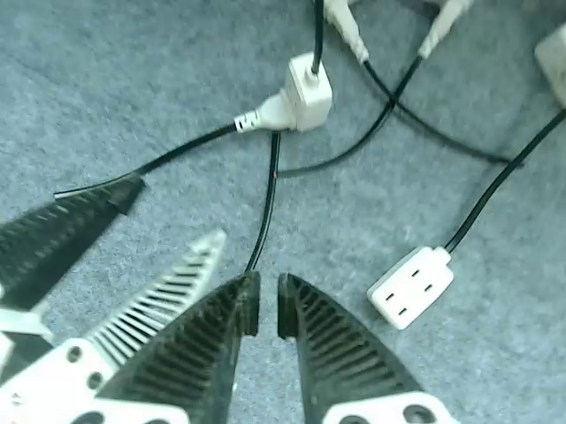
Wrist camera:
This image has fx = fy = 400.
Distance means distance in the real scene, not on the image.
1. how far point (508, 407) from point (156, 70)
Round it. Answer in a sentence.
The vector from point (508, 407) to point (156, 70) has a length of 33 centimetres.
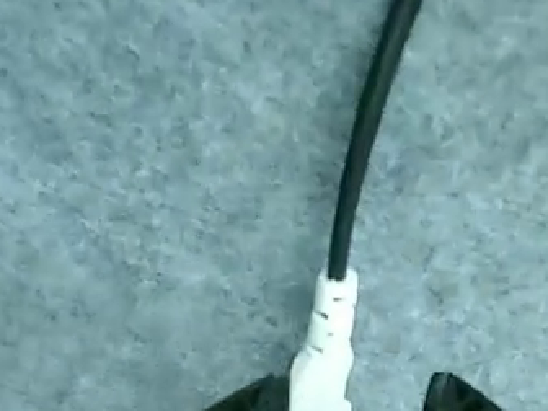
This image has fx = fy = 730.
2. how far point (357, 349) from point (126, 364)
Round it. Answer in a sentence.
The vector from point (357, 349) to point (126, 364) has a length of 5 centimetres.
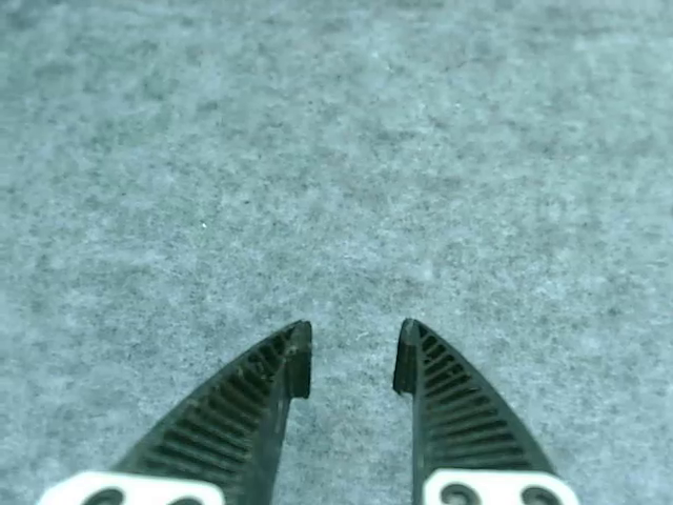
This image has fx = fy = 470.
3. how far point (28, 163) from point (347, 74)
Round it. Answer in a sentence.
The vector from point (28, 163) to point (347, 74) has a length of 11 centimetres.
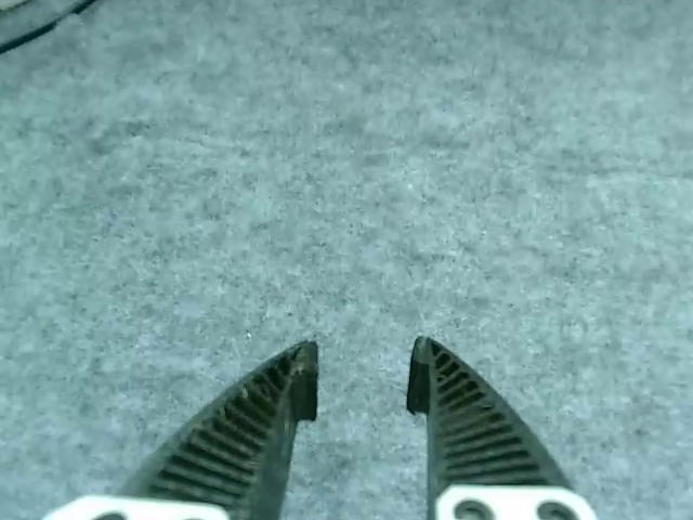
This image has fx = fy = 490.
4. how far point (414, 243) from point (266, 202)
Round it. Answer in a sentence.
The vector from point (414, 243) to point (266, 202) has a length of 6 centimetres.
